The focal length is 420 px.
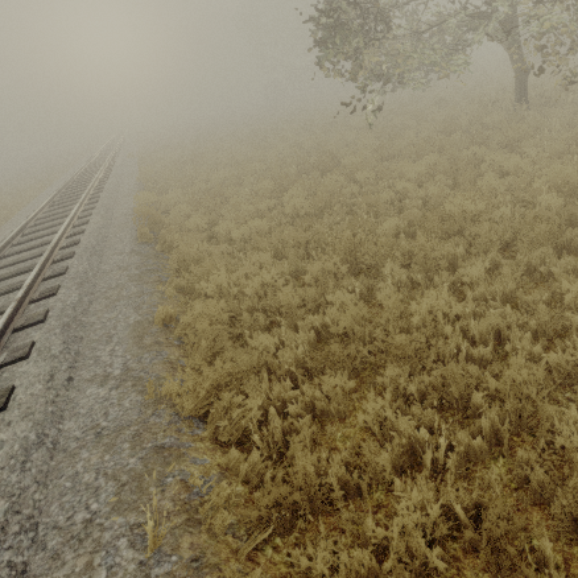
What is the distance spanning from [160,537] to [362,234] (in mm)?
4860

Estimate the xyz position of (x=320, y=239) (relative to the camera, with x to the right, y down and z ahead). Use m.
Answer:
(0.59, -0.94, 7.70)

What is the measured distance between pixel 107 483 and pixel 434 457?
8.99ft

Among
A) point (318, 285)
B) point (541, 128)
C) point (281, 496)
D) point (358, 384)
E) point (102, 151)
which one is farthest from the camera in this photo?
point (102, 151)

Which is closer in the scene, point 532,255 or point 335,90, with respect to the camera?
point 532,255

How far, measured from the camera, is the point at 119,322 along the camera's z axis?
21.5 feet

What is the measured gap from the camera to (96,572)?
3.20 m

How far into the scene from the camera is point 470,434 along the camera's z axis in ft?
11.9

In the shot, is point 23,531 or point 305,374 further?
point 305,374

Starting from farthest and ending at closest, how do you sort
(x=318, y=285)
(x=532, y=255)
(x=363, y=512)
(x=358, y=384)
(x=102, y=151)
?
(x=102, y=151) > (x=318, y=285) > (x=532, y=255) > (x=358, y=384) > (x=363, y=512)

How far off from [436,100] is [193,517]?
1937 centimetres

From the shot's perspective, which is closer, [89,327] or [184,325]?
[184,325]

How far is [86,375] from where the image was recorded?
5.47 metres

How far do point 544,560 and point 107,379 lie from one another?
453 centimetres

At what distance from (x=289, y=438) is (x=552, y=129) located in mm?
11515

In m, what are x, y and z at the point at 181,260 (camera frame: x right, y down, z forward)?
(-2.09, -0.61, 8.56)

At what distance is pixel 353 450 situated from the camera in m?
3.75

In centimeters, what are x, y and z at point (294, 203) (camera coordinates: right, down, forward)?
(17, -214, 1026)

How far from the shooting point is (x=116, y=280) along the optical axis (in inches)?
322

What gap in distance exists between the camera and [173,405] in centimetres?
471

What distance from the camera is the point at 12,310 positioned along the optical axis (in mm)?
7056

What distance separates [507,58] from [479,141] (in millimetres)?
26378
